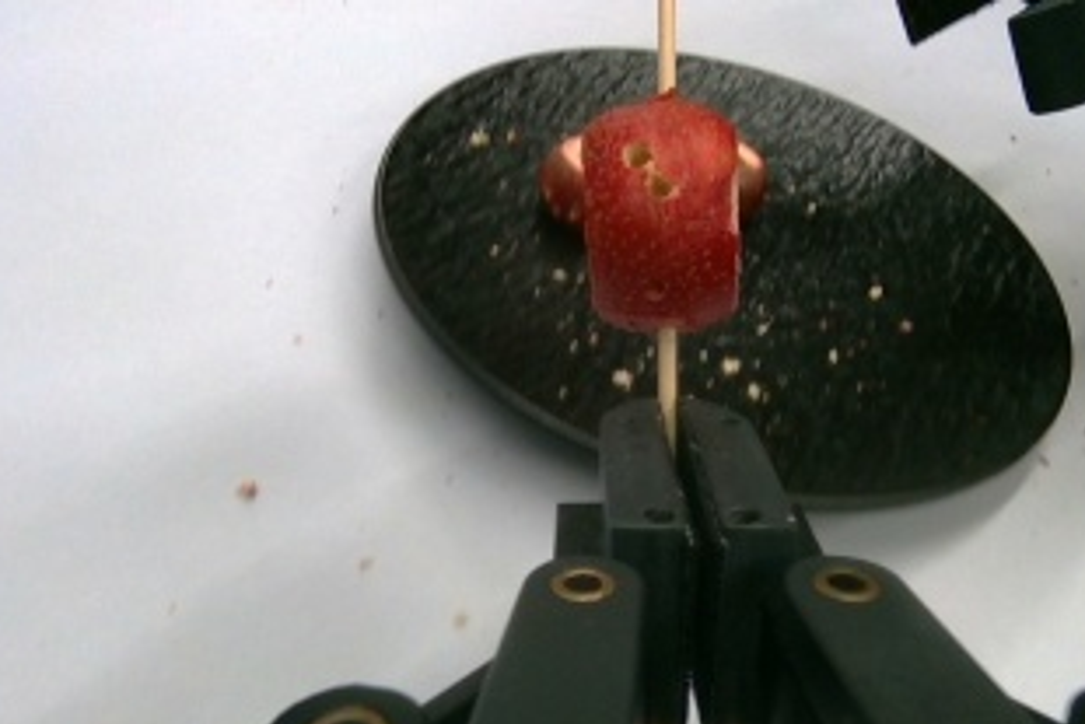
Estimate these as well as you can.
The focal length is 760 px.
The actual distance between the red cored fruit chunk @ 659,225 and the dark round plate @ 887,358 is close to 0.159 meters.
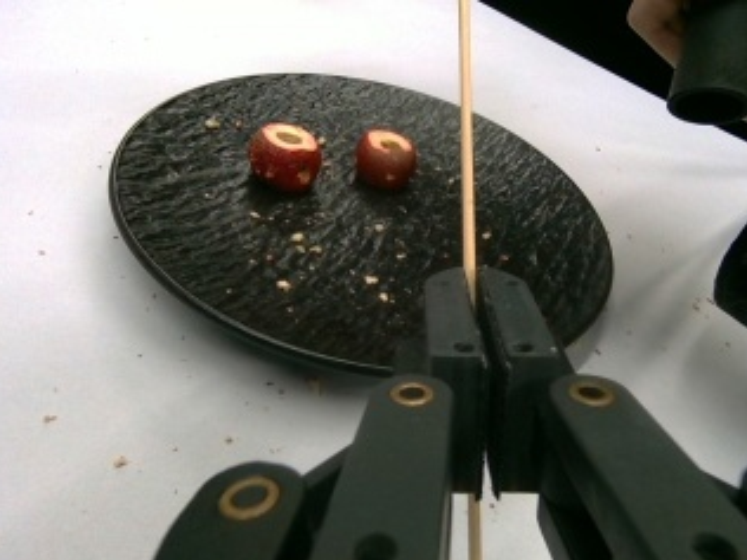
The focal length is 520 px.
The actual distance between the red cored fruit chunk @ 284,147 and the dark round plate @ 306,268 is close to 0.056 meters.
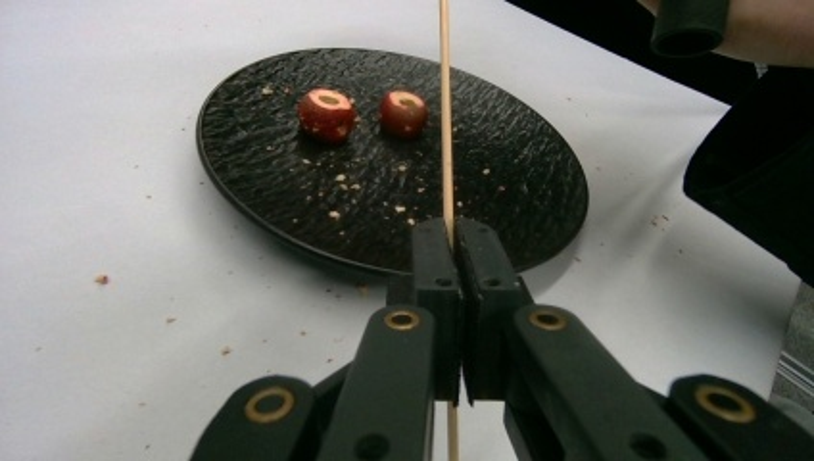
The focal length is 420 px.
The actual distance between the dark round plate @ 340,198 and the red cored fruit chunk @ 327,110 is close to 0.052 meters.
